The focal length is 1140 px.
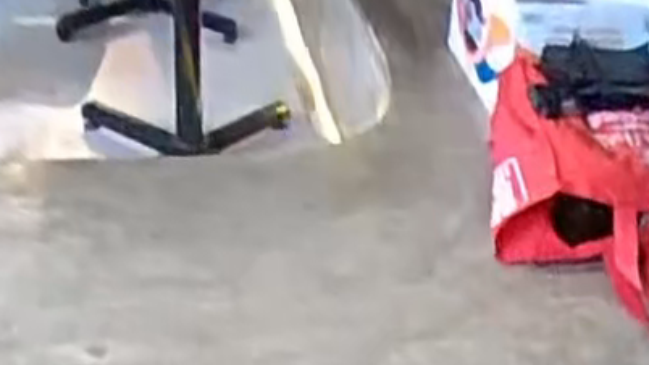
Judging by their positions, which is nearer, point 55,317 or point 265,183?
point 55,317

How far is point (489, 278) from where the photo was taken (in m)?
1.457

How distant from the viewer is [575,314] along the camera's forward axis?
1.427 metres

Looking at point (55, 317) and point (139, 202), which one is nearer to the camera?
point (55, 317)

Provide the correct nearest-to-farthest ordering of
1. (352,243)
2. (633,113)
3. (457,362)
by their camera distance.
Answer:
(457,362) < (352,243) < (633,113)

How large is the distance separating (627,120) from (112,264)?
2.618 ft

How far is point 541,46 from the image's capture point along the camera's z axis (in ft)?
5.915

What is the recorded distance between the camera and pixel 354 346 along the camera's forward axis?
136.9 cm

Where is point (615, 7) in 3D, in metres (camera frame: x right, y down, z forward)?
(0.504, -0.304, 1.940)

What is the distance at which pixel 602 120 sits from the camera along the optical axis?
172.4 cm

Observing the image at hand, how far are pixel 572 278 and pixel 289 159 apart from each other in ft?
1.506

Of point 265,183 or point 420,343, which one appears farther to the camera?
point 265,183

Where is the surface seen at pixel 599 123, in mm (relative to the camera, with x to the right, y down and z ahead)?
(420, -91, 1711)

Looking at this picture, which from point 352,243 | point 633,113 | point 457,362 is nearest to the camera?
point 457,362

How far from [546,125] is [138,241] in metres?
0.607

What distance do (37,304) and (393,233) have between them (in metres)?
0.452

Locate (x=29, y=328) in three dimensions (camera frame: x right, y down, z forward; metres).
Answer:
(-0.347, 0.174, 1.392)

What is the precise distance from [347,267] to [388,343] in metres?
0.150

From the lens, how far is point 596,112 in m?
1.733

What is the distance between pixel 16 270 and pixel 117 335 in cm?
20.9

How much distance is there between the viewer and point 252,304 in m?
1.422

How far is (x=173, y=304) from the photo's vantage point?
56.63 inches

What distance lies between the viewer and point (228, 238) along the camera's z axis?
1.571 metres
